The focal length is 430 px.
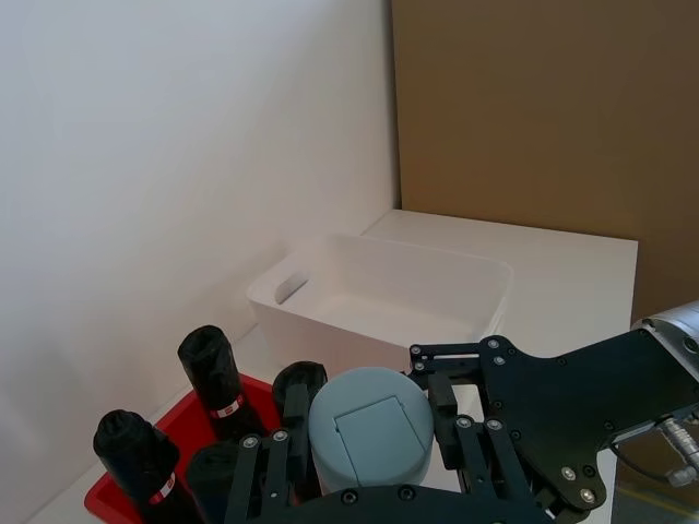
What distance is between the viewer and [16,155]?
368 millimetres

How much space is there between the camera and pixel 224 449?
28.5cm

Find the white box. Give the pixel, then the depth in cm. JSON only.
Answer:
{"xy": [382, 296], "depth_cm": 66.1}

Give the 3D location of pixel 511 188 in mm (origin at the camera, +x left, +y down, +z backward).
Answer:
(-321, -136, -861)

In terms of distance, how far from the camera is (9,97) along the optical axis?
0.357 m

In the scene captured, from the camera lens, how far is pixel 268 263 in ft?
2.217

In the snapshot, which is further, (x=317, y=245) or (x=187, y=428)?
(x=317, y=245)

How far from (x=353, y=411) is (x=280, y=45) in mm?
583

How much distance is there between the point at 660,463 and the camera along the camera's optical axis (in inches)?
38.15

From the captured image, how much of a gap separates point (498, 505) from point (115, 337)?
1.523 ft

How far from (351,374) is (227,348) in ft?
0.792

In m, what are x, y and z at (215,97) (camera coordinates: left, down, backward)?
(0.170, -0.198, -0.536)

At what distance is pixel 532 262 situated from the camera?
753mm

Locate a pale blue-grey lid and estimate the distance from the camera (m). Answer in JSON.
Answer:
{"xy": [371, 427], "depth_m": 0.171}

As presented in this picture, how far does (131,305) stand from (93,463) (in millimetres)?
182

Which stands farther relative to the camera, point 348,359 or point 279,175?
point 279,175

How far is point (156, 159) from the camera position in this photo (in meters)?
0.482

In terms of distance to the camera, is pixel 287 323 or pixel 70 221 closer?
pixel 70 221

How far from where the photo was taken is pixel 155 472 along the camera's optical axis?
331 millimetres
